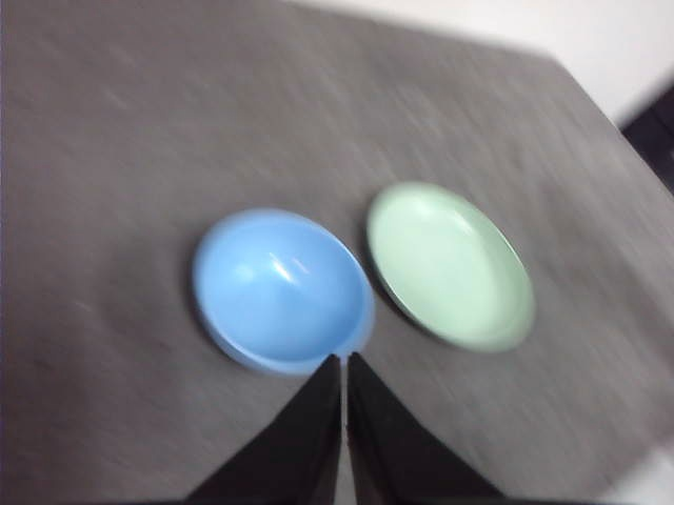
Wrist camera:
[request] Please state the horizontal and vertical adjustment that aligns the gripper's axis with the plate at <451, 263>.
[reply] right: 118 mm, then down: 127 mm
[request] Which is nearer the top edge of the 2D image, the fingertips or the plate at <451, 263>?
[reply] the plate at <451, 263>
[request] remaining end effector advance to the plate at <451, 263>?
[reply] around 392 mm
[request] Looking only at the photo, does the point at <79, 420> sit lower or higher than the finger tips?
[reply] lower
